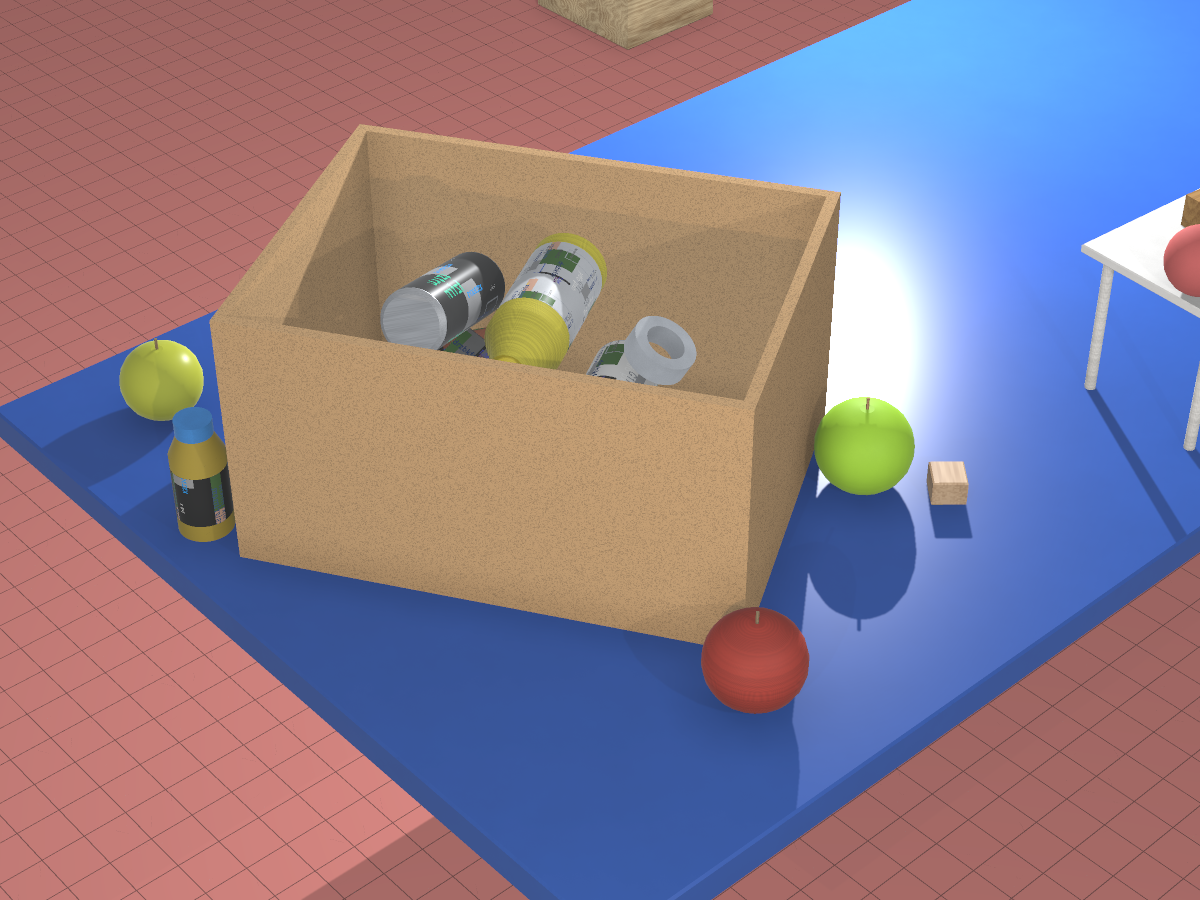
depth of the spot at [349, 16] (centimeters): 426
3D dist the block located at [947, 483] to the can located at [443, 302] (centimeters): 43
measured distance the spot at [349, 16] to the spot at [505, 306] (centimeters): 269
